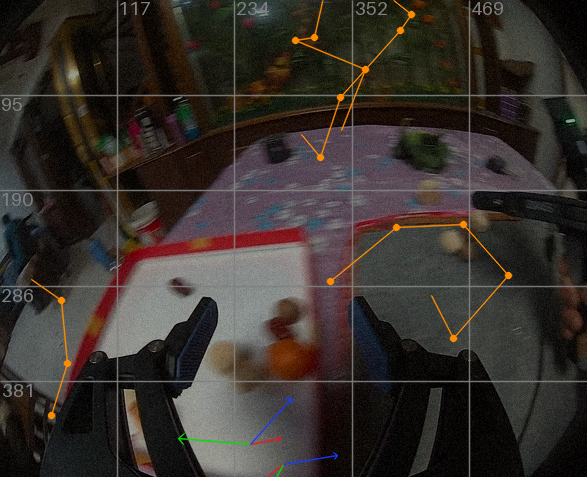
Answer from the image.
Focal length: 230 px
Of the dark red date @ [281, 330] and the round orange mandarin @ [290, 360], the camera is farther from the dark red date.
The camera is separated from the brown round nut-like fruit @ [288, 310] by 186 mm.
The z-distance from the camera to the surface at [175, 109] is 1199 mm.
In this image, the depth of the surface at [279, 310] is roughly 187 mm.
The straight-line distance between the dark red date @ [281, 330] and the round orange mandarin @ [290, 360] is 40 mm.
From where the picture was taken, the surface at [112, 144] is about 1334 mm away.
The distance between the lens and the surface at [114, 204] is 1609 mm.
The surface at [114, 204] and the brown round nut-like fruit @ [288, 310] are 2107 mm apart.
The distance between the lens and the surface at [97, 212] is 2895 mm.
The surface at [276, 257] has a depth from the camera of 260 mm.
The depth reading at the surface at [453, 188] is 288 mm.
